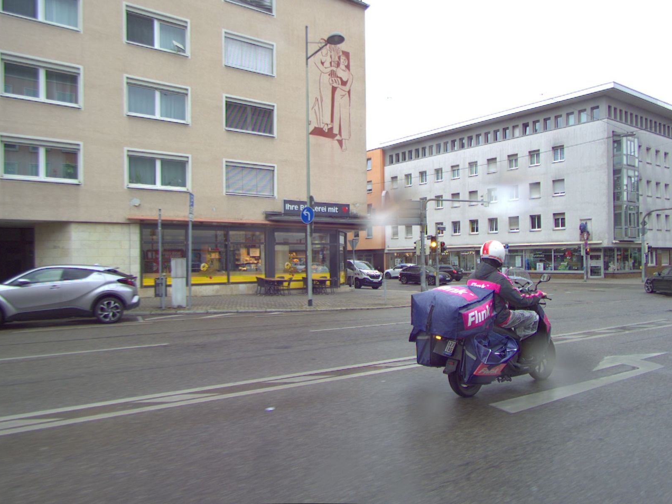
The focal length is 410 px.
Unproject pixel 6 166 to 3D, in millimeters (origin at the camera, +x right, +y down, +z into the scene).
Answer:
(-11885, -2955, 14298)

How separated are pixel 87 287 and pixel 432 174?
1662 inches

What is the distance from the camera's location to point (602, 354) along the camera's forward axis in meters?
6.63

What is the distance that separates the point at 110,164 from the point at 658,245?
1919 inches

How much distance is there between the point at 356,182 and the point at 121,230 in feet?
38.8

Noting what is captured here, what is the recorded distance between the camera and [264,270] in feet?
63.4

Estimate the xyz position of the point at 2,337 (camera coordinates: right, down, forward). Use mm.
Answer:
(-7951, 1972, 9436)

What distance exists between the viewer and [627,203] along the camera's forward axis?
3793 cm

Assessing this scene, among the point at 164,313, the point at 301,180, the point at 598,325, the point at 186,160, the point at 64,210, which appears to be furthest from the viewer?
the point at 301,180

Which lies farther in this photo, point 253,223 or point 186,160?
point 253,223

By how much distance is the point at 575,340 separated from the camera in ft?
26.0

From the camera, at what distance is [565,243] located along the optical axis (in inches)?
1511

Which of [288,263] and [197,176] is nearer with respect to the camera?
[197,176]

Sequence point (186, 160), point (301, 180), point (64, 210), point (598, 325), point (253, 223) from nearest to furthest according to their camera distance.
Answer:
point (598, 325) → point (64, 210) → point (186, 160) → point (253, 223) → point (301, 180)

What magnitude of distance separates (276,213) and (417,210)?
9.51m

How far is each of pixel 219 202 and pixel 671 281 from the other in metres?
20.6

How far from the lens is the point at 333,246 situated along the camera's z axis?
21.6 meters

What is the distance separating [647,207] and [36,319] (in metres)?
40.9

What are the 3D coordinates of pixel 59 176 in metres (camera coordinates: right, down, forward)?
(-10.45, -2.76, 15.09)

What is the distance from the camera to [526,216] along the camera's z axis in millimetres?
40658

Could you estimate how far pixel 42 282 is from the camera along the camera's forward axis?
32.6ft

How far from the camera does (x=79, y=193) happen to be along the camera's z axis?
15193mm

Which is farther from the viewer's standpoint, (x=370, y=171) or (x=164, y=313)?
(x=370, y=171)
